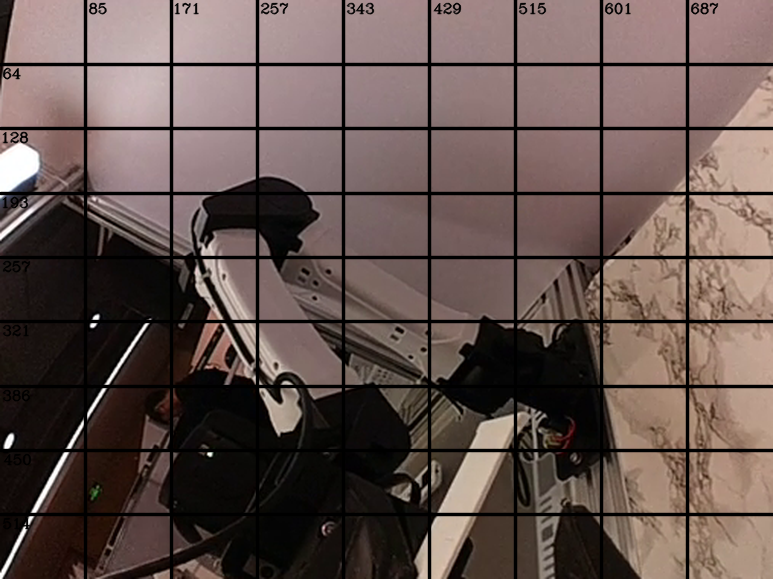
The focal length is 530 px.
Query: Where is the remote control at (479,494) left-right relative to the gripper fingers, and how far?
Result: Right by 5 millimeters
